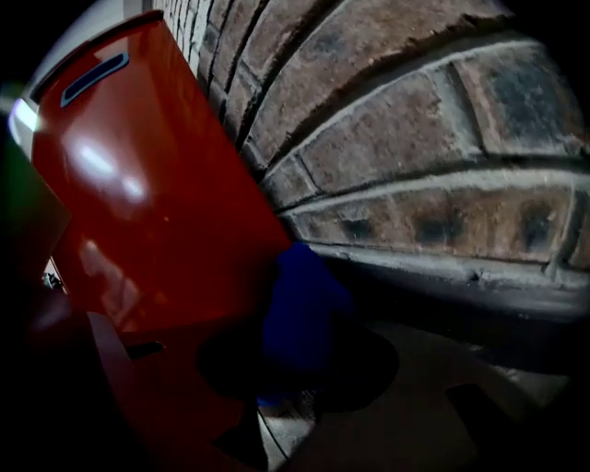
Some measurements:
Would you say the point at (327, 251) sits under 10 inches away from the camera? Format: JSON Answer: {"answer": true}
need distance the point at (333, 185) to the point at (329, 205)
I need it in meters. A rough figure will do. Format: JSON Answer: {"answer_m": 0.02}
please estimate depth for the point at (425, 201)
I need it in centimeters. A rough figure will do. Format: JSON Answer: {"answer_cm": 6}
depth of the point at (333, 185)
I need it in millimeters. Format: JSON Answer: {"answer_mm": 110}
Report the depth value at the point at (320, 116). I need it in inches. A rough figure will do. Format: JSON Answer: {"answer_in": 3}
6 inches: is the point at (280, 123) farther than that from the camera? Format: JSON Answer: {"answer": false}
